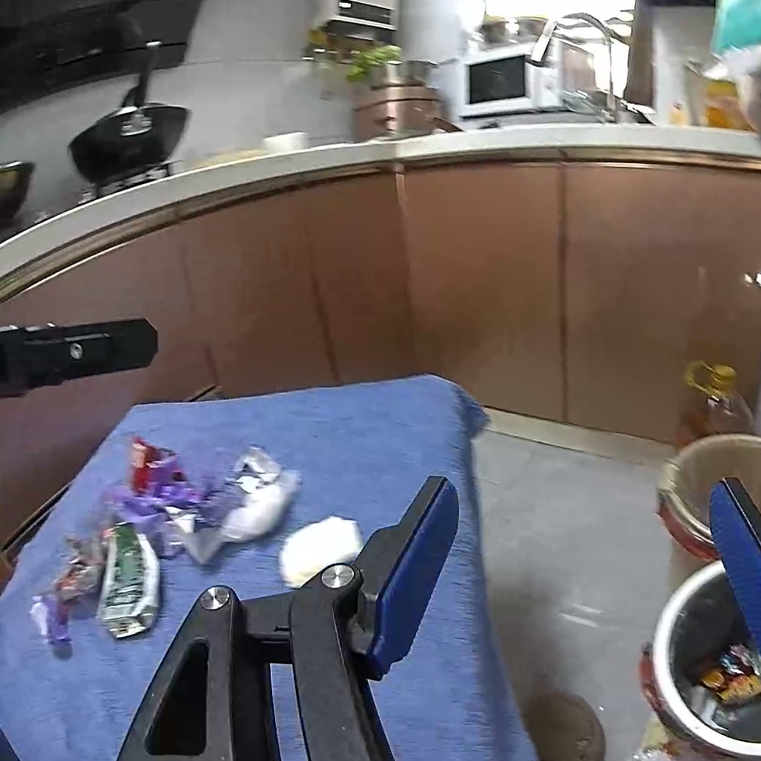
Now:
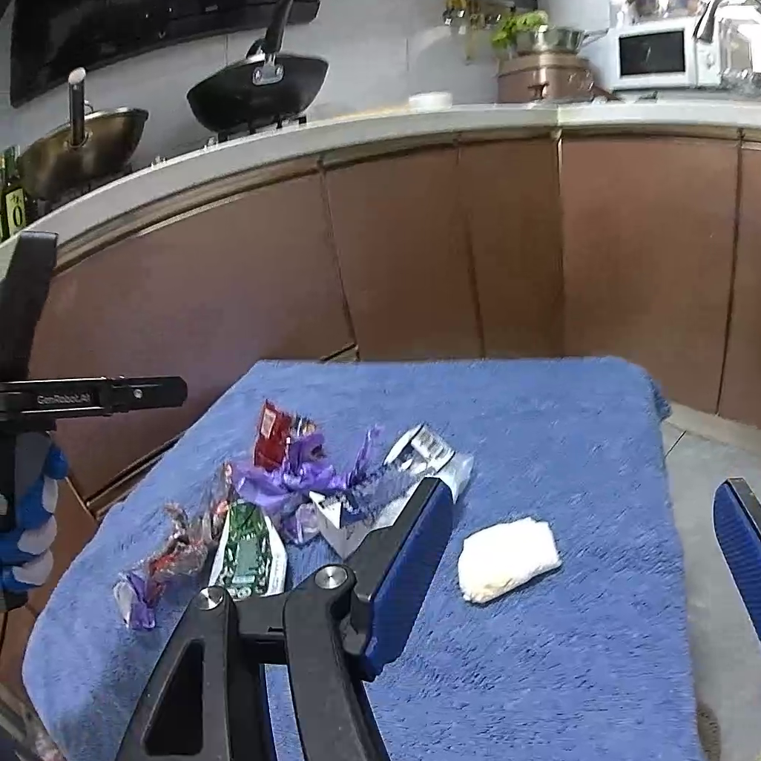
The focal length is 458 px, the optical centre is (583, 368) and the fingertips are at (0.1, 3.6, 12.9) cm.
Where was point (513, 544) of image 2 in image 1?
[322, 538]
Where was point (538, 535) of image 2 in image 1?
[344, 530]
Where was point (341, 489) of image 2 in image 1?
[194, 505]
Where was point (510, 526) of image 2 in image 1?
[320, 525]
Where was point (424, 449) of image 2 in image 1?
[258, 467]
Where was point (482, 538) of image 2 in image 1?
[298, 536]
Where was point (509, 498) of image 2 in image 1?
[327, 503]
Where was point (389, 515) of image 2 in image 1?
[231, 522]
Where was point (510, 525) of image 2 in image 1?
[320, 524]
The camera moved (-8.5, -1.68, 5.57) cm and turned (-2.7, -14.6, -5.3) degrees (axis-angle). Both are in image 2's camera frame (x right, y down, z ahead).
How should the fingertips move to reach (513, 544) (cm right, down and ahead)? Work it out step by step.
Same point in image 1: (322, 538)
Lens distortion: too large to triangulate
Depth by eye ≈ 29.5 cm
Right of the camera ≈ -4.8 cm
Down from the camera ≈ 12.1 cm
Offset = (right, down, depth) - fingertips = (-4.8, 12.1, 29.5) - (0.1, 3.6, 12.9) = (-4.9, 8.5, 16.6) cm
If I closed now, would that point be between the fingertips? no
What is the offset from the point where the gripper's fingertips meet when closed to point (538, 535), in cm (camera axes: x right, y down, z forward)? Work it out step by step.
Same point in image 1: (344, 530)
Lens distortion: too large to triangulate
Depth by eye ≈ 30.3 cm
Right of the camera ≈ -3.1 cm
Down from the camera ≈ 11.6 cm
Offset = (right, down, depth) - fingertips = (-3.1, 11.6, 30.3) - (0.1, 3.6, 12.9) = (-3.2, 8.0, 17.4) cm
If I closed now, would that point be between the fingertips? no
